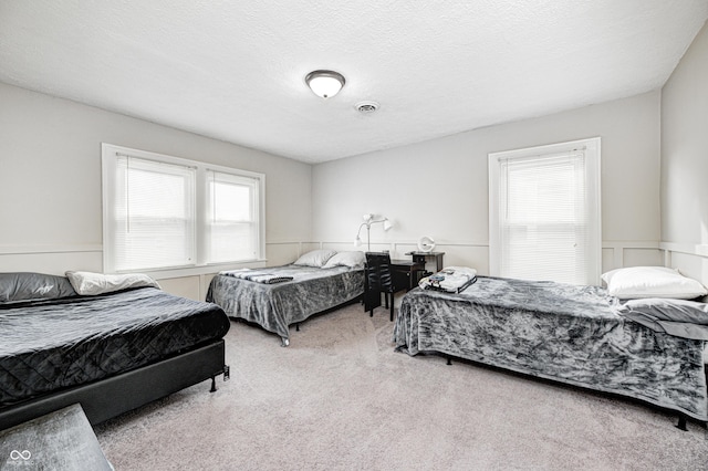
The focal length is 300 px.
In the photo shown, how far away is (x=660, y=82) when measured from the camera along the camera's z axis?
2736 mm

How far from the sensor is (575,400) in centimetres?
206

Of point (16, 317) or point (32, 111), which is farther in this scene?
point (32, 111)

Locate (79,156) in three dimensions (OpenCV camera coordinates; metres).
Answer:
(-2.83, -0.82, 3.06)

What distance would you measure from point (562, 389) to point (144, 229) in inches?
173

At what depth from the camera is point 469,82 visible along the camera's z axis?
8.80 feet

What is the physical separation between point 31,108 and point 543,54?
14.8 feet

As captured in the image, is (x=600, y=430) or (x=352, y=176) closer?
(x=600, y=430)

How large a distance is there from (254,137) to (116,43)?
207cm

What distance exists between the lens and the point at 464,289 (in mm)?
2949

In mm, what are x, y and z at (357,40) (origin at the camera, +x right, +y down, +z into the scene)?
(27, -1361, 2068)

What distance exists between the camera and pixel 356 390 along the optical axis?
7.27ft

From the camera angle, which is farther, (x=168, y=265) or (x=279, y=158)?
(x=279, y=158)

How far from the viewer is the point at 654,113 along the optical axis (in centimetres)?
294

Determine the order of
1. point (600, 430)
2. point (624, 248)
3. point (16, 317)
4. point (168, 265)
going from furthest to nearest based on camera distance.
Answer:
point (168, 265)
point (624, 248)
point (16, 317)
point (600, 430)

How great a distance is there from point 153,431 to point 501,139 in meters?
4.37

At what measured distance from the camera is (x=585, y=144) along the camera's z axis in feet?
10.7

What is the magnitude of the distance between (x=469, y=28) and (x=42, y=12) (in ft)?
8.80

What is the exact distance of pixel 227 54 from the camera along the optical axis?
2240mm

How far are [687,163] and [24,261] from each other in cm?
575

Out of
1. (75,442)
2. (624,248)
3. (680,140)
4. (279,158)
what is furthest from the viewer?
(279,158)

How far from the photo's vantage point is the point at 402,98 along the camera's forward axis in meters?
3.01

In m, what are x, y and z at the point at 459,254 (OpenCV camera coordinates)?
(1.47, 0.27, 4.12)
